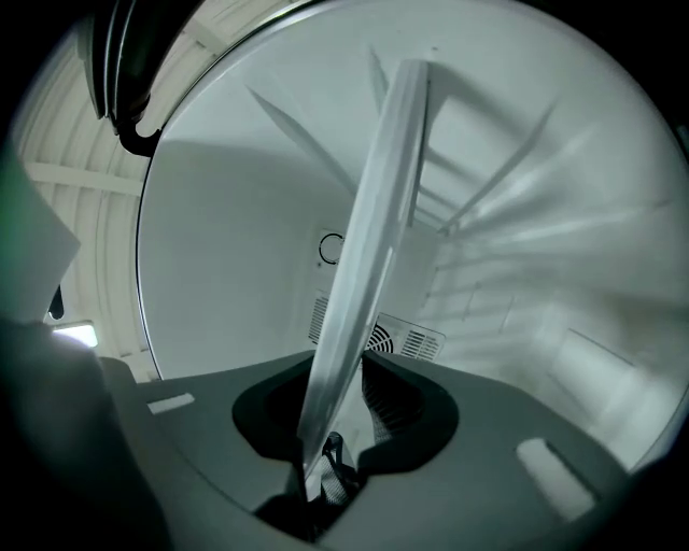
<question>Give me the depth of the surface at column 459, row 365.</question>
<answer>199 millimeters</answer>
